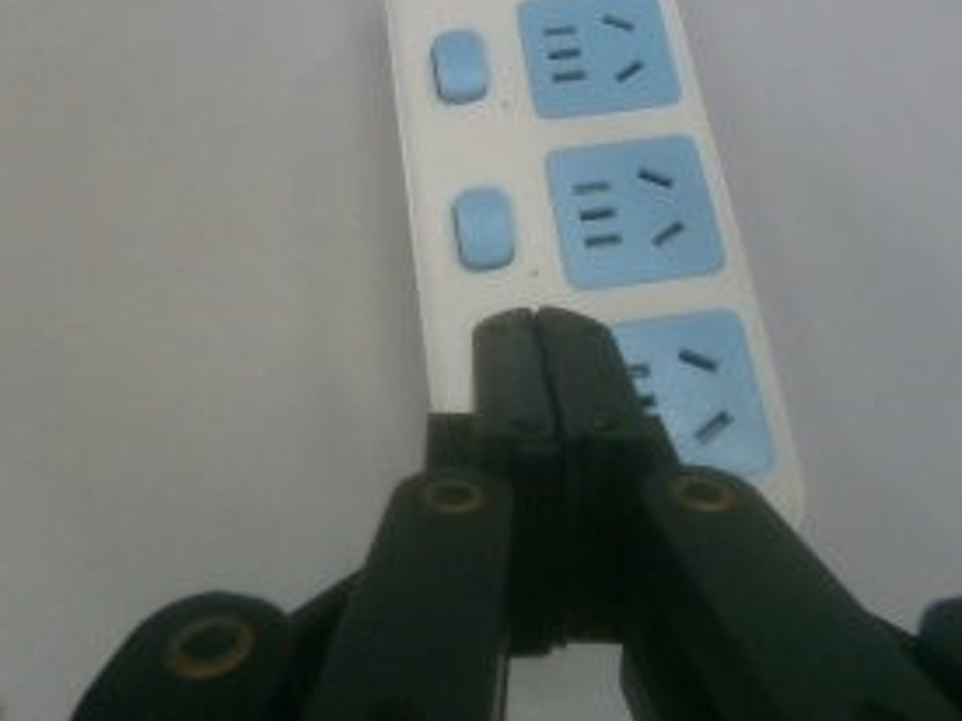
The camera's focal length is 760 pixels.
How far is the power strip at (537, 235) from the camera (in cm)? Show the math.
True size ≈ 7.0 cm
Endpoints: (418, 265), (726, 188)
Size in pixels = sqrt((726 - 418)^2 + (265 - 188)^2) = 317 px
Depth = focal length * true size / size in pixels = 760 * 7.0 / 317 = 16.8 cm
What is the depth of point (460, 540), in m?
0.066
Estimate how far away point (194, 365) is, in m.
0.187
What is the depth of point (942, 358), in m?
0.184
